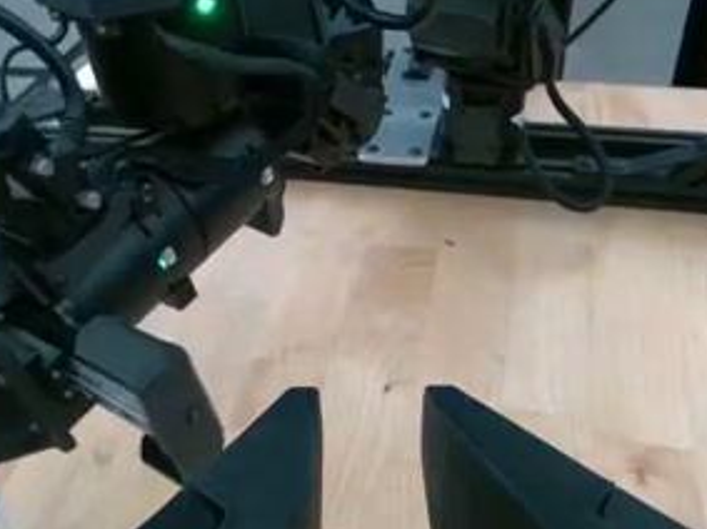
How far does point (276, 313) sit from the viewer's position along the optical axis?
480mm

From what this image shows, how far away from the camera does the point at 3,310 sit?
26.1 centimetres

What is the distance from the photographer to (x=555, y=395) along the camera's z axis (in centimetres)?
42.5

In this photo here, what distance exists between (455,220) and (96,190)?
1.039 ft

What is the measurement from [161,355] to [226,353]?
0.752ft

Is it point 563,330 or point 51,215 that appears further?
point 563,330

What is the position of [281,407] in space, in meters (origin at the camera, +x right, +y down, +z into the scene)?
(-0.009, 0.017, 0.098)

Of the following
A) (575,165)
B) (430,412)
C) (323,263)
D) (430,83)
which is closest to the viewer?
(430,412)

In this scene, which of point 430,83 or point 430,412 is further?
point 430,83

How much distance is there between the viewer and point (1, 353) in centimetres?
24.7

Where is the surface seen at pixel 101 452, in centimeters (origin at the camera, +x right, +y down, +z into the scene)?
(-12.8, 9.6, 40.1)

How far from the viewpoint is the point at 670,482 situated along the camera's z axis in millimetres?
383

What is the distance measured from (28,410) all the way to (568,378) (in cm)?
28.1

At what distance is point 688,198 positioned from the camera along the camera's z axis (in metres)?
0.537

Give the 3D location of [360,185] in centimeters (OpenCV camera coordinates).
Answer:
(0.4, -5.6, 57.9)

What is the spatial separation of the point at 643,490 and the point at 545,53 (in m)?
0.269

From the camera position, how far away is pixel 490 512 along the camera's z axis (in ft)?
0.261

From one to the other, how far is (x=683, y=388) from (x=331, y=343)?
185mm

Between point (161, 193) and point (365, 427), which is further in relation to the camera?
point (365, 427)

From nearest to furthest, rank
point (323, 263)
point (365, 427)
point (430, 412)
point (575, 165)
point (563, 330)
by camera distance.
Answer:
1. point (430, 412)
2. point (365, 427)
3. point (563, 330)
4. point (323, 263)
5. point (575, 165)

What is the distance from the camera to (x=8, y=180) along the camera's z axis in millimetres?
242

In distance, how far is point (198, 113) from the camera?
0.292m

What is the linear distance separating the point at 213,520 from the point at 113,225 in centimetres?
21.8
